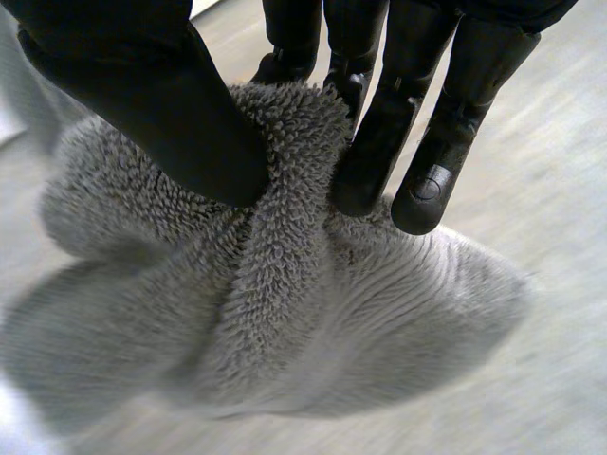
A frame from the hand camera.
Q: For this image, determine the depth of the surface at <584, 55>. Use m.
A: 0.750 meters
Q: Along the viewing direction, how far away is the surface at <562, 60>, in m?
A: 0.752 meters
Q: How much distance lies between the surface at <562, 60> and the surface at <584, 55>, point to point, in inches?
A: 1.7 inches
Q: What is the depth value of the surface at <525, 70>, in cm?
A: 75.1 centimeters
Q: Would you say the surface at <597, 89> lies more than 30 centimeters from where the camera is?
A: yes
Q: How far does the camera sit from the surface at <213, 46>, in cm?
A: 83.7 centimeters
